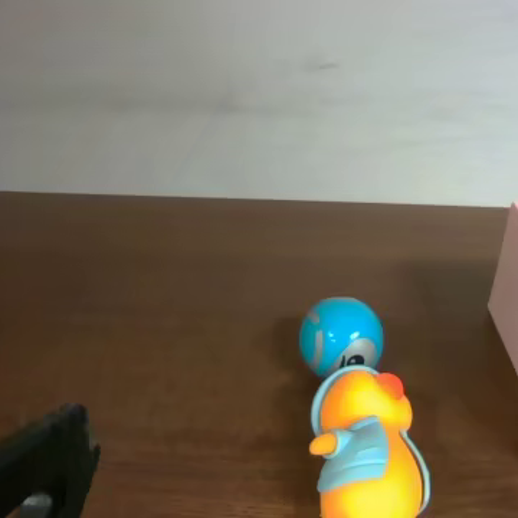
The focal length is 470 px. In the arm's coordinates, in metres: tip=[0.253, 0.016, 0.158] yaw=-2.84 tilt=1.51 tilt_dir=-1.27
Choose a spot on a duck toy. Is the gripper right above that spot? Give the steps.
Duck toy: at (374, 481)
Where the gripper would land: below the picture
Gap right in the picture ≈ 0.028 m
Gap up in the picture ≈ 0.074 m
Picture right, in the arm's axes = (cos(yaw), sin(yaw)) = (cos(-2.84), sin(-2.84)) = (-0.955, -0.297)
Picture up, in the arm's axes = (-sin(yaw), cos(yaw)) = (0.297, -0.955)
Move = gap right * picture right + gap up * picture up = 0.028 * (-0.955, -0.297) + 0.074 * (0.297, -0.955) = (-0.005, -0.079) m
Goal = tip + move = (0.253, 0.016) + (-0.005, -0.079) = (0.248, -0.063) m
Distance to move = sqrt((-0.005)^2 + (-0.079)^2) = 0.079 m
Lined up (within 0.02 m)? 0.079 >= 0.02, so no
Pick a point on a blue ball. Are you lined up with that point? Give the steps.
Blue ball: at (340, 330)
Where the gripper would land: below the picture
Gap right in the picture ≈ 0.016 m
Gap up in the picture ≈ 0.183 m
Picture right, in the arm's axes = (cos(yaw), sin(yaw)) = (cos(-2.84), sin(-2.84)) = (-0.955, -0.297)
Picture up, in the arm's axes = (-sin(yaw), cos(yaw)) = (0.297, -0.955)
Move = gap right * picture right + gap up * picture up = 0.016 * (-0.955, -0.297) + 0.183 * (0.297, -0.955) = (0.039, -0.180) m
Goal = tip + move = (0.253, 0.016) + (0.039, -0.180) = (0.292, -0.164) m
Distance to move = sqrt(0.039^2 + (-0.180)^2) = 0.184 m
Lined up (within 0.02 m)? 0.184 >= 0.02, so no
